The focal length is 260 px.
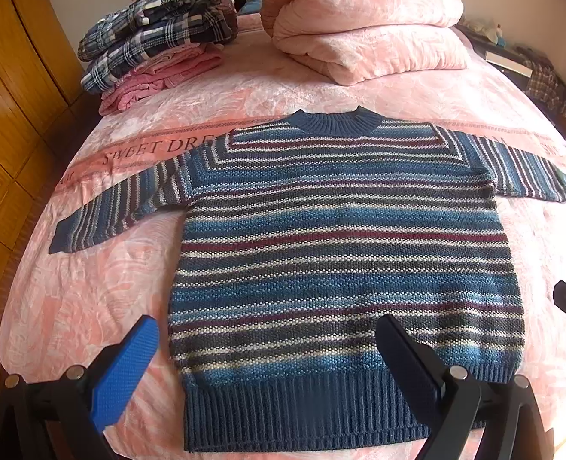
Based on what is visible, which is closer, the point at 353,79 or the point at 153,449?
the point at 153,449

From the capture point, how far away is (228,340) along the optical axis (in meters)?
0.28

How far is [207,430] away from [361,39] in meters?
0.81

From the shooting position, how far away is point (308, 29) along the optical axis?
1.793 ft

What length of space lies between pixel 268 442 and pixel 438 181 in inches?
17.26

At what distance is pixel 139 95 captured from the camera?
73.6 cm

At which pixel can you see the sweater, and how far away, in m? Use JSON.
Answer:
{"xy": [344, 264], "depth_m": 0.319}

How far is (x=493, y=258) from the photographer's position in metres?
0.29

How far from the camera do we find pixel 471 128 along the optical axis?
460 millimetres

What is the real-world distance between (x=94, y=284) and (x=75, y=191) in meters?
0.33

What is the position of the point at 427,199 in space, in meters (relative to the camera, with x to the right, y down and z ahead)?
(0.222, -0.050, 0.362)

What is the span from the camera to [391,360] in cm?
9.1

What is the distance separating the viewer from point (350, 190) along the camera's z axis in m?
0.38

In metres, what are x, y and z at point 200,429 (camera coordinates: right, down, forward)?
(-0.088, 0.219, 0.219)

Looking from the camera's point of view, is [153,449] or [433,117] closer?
[153,449]

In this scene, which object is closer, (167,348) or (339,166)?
(167,348)

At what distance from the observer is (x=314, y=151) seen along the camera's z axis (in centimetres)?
43.8

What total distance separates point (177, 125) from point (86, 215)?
0.985 ft
